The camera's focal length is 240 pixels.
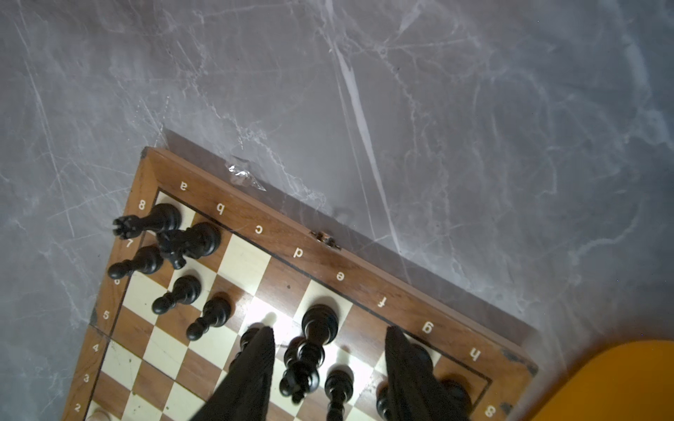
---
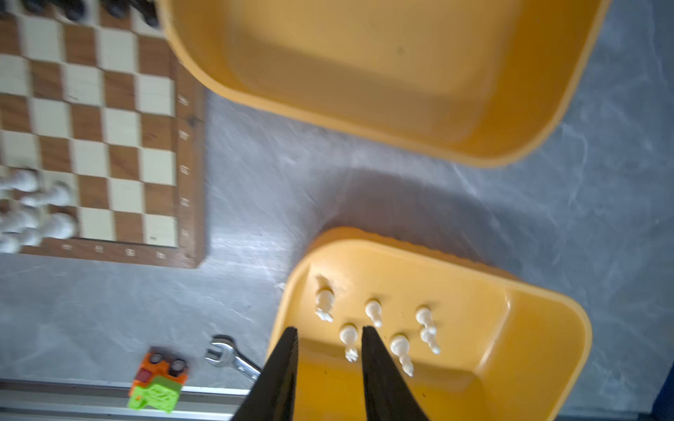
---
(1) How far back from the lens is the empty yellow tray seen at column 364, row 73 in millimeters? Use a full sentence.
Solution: The empty yellow tray seen at column 364, row 73 is at a depth of 193 millimetres.
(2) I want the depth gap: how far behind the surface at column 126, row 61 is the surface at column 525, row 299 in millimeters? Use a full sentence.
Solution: With the surface at column 126, row 61 set to zero depth, the surface at column 525, row 299 sits at 56 millimetres.
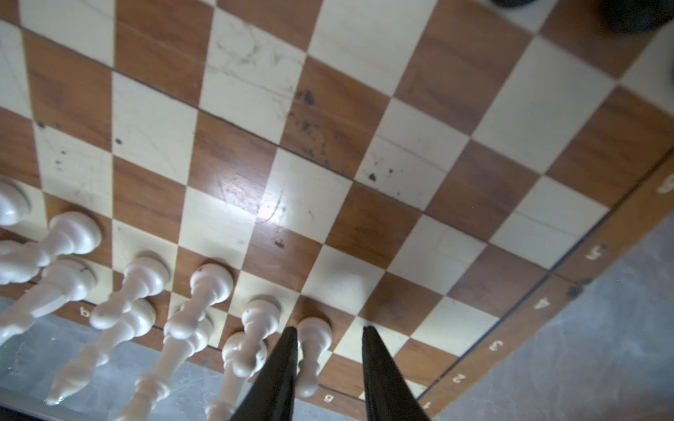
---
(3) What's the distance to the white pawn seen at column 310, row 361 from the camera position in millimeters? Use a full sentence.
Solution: From where the picture was taken, the white pawn seen at column 310, row 361 is about 90 millimetres away.
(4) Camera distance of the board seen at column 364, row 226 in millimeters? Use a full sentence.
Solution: The distance from the camera to the board seen at column 364, row 226 is 82 millimetres.
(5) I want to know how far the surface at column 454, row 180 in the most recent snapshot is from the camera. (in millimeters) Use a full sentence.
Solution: From the lens, the surface at column 454, row 180 in the most recent snapshot is about 74 millimetres away.
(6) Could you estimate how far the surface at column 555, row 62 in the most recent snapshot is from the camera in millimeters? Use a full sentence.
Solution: The distance from the camera to the surface at column 555, row 62 in the most recent snapshot is 60 millimetres.
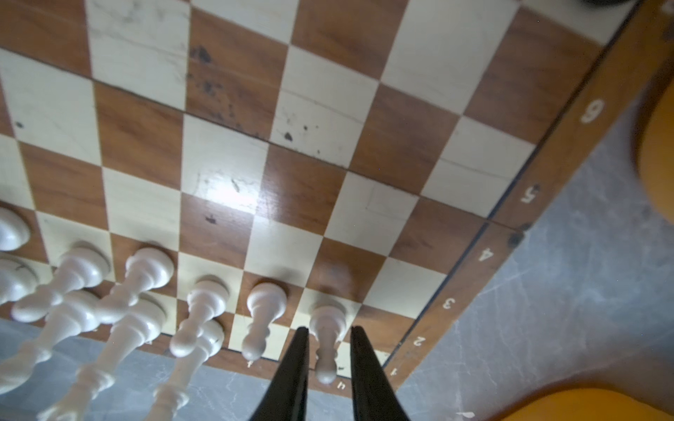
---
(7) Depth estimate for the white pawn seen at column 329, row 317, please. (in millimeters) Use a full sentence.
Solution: The camera sees the white pawn seen at column 329, row 317 at a depth of 100 millimetres.
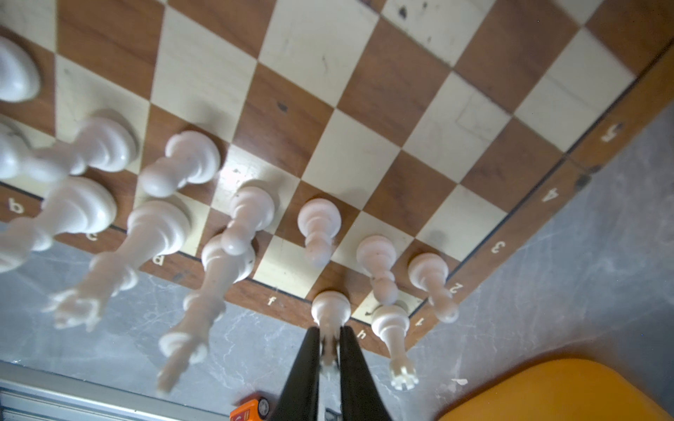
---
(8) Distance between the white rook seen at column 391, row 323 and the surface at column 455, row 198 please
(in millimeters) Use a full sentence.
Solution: distance from the white rook seen at column 391, row 323 to the surface at column 455, row 198 is roughly 60 millimetres
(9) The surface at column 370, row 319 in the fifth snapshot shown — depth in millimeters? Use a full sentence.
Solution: The camera is separated from the surface at column 370, row 319 in the fifth snapshot shown by 119 millimetres.
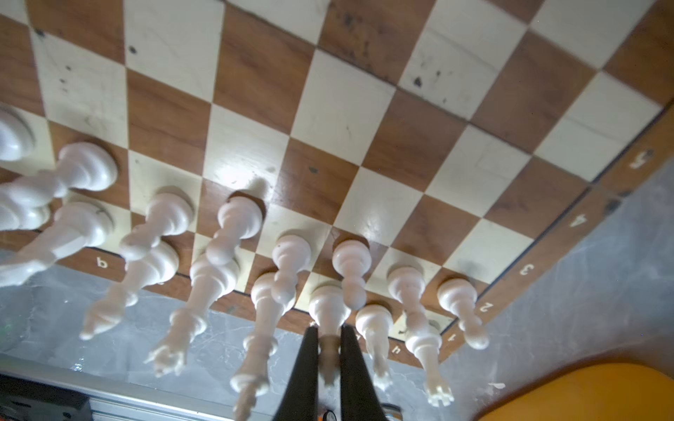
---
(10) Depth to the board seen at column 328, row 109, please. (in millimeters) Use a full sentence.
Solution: Measured from the camera, the board seen at column 328, row 109 is 74 millimetres away.
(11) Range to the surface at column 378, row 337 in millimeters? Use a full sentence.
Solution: From the lens, the surface at column 378, row 337 is about 106 millimetres away.
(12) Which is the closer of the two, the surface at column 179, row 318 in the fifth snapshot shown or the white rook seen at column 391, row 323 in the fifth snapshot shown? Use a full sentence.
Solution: Looking at the surface at column 179, row 318 in the fifth snapshot shown and the white rook seen at column 391, row 323 in the fifth snapshot shown, what sits nearer the lens is the white rook seen at column 391, row 323 in the fifth snapshot shown.
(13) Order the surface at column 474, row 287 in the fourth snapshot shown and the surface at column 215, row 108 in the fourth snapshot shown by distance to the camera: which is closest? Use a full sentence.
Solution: Of the surface at column 474, row 287 in the fourth snapshot shown and the surface at column 215, row 108 in the fourth snapshot shown, nearest the camera position is the surface at column 215, row 108 in the fourth snapshot shown.
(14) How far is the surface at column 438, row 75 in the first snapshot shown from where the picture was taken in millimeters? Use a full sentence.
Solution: In camera coordinates, the surface at column 438, row 75 in the first snapshot shown has a depth of 124 millimetres.
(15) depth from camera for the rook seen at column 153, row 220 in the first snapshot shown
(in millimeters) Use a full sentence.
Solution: From where the picture was taken, the rook seen at column 153, row 220 in the first snapshot shown is about 126 millimetres away.
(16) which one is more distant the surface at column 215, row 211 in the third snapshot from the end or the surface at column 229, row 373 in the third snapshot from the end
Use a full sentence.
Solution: Given the surface at column 215, row 211 in the third snapshot from the end and the surface at column 229, row 373 in the third snapshot from the end, the farther one from the lens is the surface at column 229, row 373 in the third snapshot from the end.
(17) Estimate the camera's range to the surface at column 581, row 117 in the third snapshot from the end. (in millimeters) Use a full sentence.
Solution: Along the camera's viewing axis, the surface at column 581, row 117 in the third snapshot from the end is 67 millimetres out.
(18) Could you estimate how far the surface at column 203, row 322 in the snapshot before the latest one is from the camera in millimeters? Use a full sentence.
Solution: In camera coordinates, the surface at column 203, row 322 in the snapshot before the latest one has a depth of 69 millimetres.
